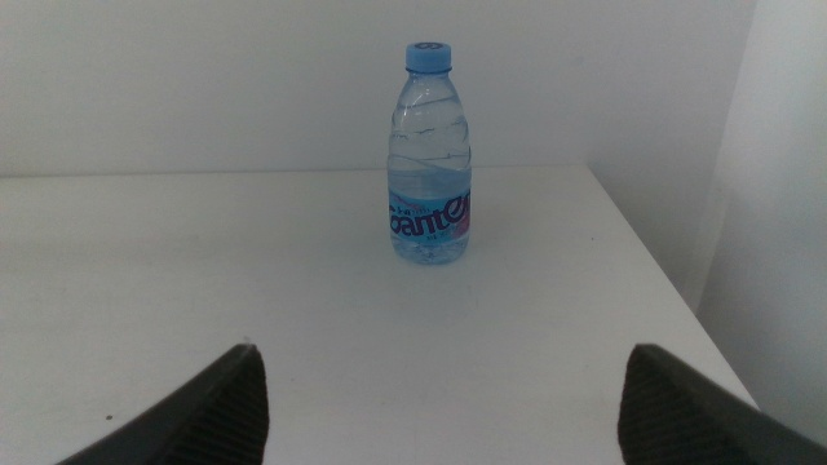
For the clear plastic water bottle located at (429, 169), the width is 0.059 m.
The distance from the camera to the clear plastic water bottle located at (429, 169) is 0.421 m.
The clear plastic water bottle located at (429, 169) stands 0.162 m high.
